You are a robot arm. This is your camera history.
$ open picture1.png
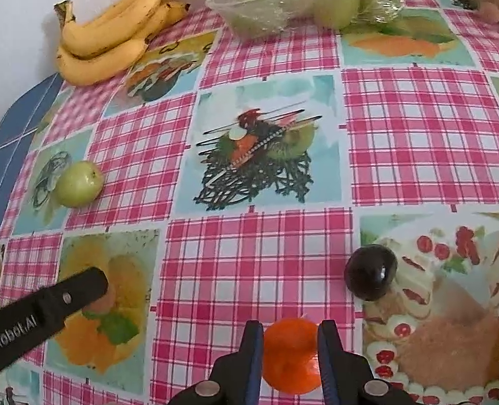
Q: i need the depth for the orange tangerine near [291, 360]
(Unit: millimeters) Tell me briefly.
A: 110 millimeters or so.
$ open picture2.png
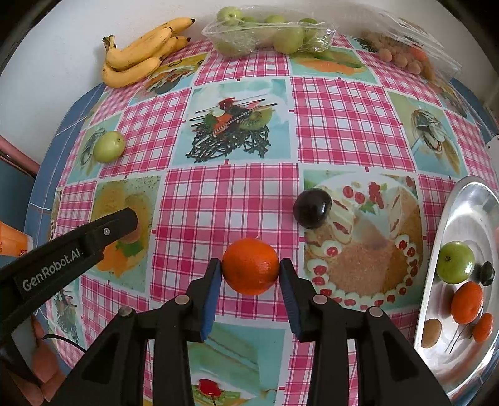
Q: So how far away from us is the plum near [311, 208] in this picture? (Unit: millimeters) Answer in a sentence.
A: That's 116 millimeters.
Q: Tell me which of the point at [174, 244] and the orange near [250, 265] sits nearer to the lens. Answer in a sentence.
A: The orange near [250, 265] sits closer.
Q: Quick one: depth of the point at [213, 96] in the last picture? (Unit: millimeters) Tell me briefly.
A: About 189 millimeters.
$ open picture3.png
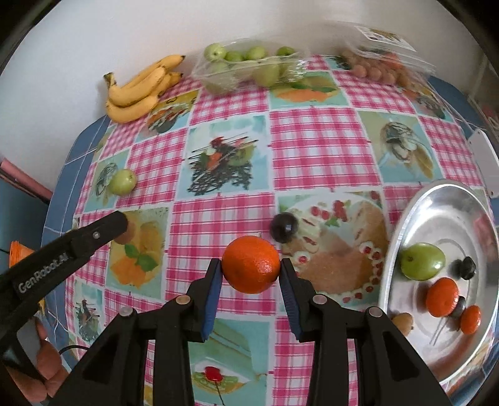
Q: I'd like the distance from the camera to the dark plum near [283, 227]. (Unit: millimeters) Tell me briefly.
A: 160 millimeters, roughly.
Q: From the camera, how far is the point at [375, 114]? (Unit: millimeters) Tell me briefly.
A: Maybe 198 millimeters.
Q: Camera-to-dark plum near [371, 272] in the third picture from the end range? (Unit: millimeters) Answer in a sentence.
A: It's roughly 131 millimeters from the lens.
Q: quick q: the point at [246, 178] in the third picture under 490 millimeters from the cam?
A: yes
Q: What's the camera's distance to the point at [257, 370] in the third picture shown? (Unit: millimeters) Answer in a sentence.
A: It's roughly 140 millimeters from the lens.
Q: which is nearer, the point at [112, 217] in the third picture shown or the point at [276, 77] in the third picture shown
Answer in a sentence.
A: The closer one is the point at [112, 217] in the third picture shown.
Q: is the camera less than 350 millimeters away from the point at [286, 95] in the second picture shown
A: yes
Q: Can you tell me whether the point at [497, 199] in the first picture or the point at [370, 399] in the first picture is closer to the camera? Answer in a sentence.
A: It's the point at [370, 399] in the first picture.
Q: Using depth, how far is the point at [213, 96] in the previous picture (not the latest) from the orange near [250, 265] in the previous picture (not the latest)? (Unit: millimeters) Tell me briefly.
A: Best guess: 191 millimeters.
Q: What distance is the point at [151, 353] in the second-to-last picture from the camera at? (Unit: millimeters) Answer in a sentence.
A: The camera is 126 millimeters from the point at [151, 353] in the second-to-last picture.
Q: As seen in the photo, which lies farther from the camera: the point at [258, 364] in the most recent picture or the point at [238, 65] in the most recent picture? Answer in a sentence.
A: The point at [238, 65] in the most recent picture sits farther back.
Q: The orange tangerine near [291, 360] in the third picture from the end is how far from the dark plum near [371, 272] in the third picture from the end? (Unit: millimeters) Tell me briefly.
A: Best guess: 55 millimeters.
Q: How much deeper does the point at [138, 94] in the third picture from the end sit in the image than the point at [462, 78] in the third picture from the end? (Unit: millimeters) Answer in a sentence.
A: Depth difference is 113 millimeters.
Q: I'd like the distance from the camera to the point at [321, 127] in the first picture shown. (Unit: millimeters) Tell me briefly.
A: 206 millimeters, roughly.
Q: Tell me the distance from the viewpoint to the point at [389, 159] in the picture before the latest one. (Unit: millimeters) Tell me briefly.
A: Somewhere near 136 millimeters.
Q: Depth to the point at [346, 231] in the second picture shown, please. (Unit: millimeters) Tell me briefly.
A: Roughly 130 millimeters.
